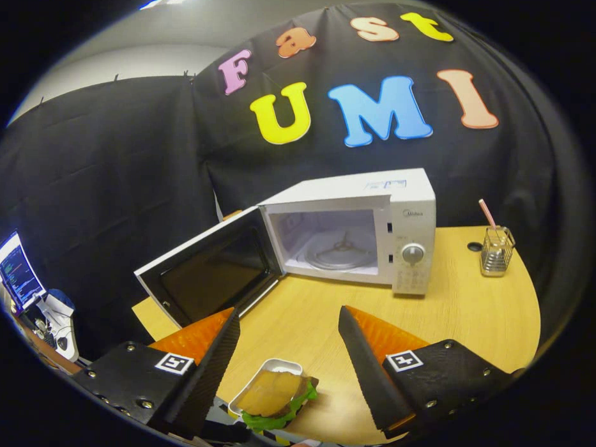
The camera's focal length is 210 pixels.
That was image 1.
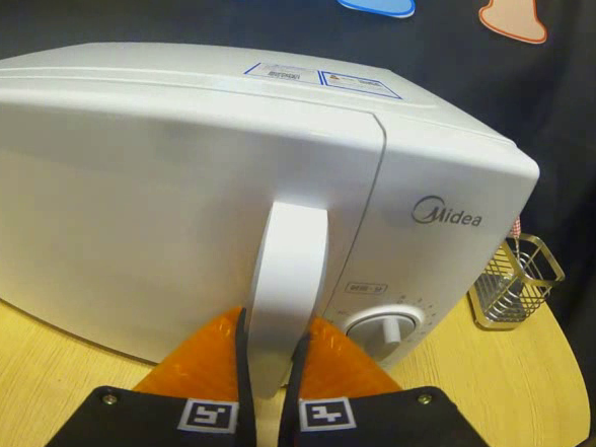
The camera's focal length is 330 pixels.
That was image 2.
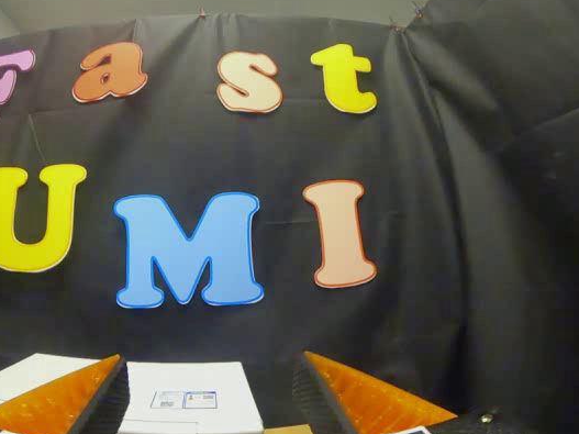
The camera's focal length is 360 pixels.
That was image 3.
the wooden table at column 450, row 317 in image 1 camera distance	28 cm
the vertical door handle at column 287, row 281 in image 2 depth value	10 cm
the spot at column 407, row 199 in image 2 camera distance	11 cm
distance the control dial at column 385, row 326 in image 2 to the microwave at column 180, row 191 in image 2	11 cm
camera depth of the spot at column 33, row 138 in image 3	79 cm
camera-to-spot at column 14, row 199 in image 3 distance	73 cm
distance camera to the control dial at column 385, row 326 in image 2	14 cm
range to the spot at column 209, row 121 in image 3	91 cm
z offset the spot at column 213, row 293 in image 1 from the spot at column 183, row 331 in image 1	29 cm
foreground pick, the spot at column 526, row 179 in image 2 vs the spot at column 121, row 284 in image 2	the spot at column 526, row 179 in image 2
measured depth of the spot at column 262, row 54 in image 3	101 cm
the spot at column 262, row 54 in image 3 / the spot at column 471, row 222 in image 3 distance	81 cm
